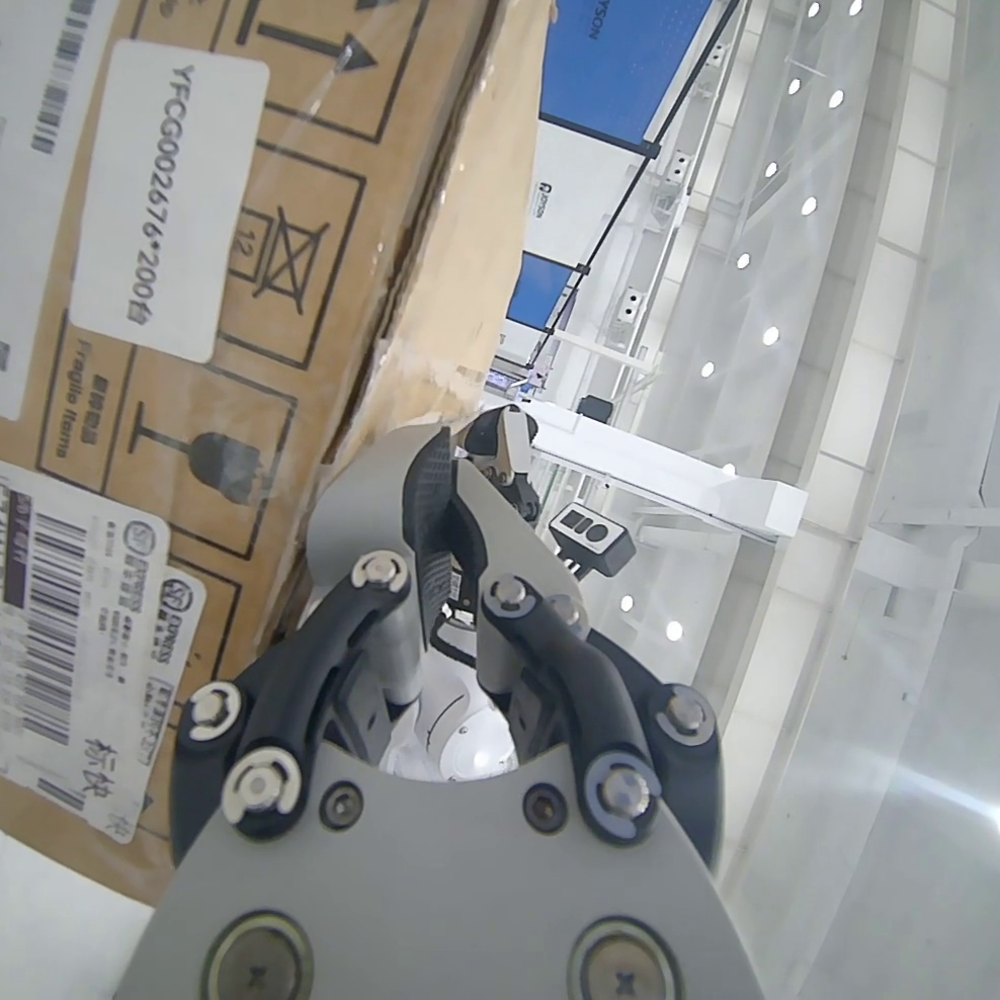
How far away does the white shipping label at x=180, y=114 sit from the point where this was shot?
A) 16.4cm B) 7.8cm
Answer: B
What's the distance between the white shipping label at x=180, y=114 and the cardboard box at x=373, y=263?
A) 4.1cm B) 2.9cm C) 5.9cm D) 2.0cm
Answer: A
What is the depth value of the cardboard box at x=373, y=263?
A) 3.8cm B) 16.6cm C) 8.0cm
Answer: C
